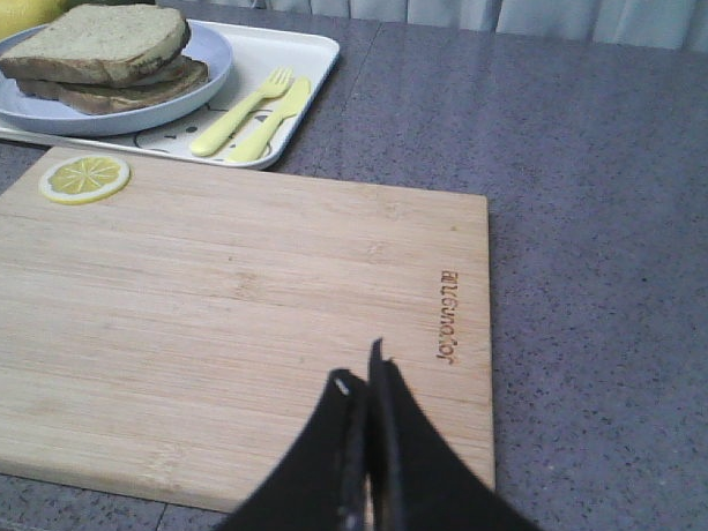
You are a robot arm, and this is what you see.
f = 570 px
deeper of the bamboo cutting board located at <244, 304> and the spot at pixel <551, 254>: the spot at pixel <551, 254>
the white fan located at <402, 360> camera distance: no white fan in this image
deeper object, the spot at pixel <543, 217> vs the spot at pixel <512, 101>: the spot at pixel <512, 101>
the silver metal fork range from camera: not in the image
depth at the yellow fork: 49.4 centimetres
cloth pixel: not in the image
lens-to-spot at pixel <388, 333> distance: 31.0 centimetres
